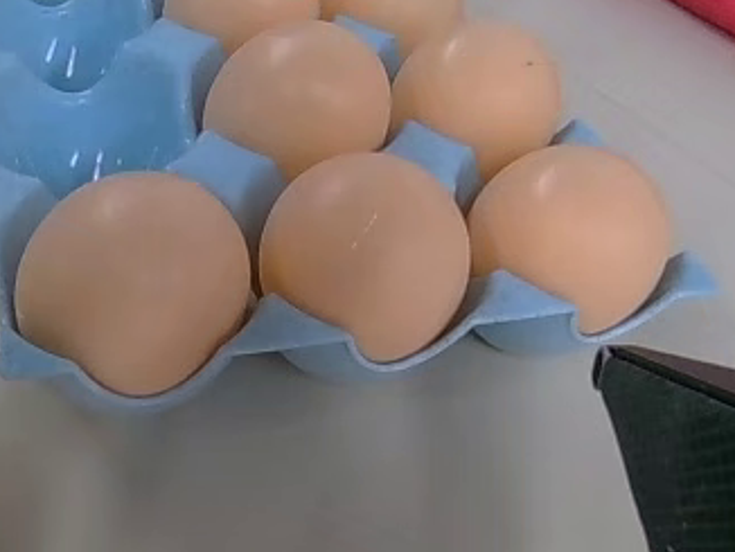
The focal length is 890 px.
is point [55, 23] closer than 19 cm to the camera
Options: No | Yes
No
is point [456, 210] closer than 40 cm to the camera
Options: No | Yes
Yes
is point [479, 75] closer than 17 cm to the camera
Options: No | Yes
No
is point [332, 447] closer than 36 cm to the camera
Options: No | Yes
Yes
